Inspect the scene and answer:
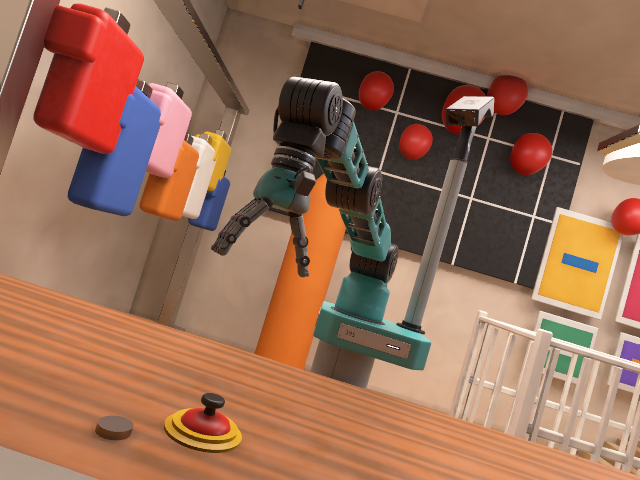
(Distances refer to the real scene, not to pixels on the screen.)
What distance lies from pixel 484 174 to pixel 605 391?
7.584ft

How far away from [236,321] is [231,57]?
2.629 meters

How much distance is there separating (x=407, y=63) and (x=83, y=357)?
4046mm

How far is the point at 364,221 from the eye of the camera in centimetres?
97.0

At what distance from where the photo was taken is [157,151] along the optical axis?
2.274 metres

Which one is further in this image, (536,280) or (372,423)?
(536,280)

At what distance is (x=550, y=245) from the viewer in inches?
154.55

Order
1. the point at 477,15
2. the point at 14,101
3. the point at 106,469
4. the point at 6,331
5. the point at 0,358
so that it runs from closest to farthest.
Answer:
the point at 106,469, the point at 0,358, the point at 6,331, the point at 14,101, the point at 477,15

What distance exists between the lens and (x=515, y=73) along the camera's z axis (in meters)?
3.868

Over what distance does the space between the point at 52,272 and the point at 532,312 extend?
157.64 inches

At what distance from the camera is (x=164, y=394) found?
0.647m

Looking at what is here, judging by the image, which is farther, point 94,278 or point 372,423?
point 94,278

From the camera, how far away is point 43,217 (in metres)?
2.587

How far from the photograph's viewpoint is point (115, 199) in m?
2.011

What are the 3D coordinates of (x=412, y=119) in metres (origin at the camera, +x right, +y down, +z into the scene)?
(0.886, -1.154, 4.055)

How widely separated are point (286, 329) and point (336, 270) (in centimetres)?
114.5

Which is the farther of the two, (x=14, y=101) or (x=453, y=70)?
(x=453, y=70)

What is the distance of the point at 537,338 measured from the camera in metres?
1.809

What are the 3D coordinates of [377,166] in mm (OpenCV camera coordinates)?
(549, -701, 4039)

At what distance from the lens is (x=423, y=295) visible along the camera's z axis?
127.2 centimetres

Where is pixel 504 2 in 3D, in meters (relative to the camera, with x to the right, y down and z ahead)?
(1.323, -1.703, 3.035)

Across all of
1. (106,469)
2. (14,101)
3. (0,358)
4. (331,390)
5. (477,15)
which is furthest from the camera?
(477,15)

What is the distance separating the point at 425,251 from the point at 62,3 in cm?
233.7
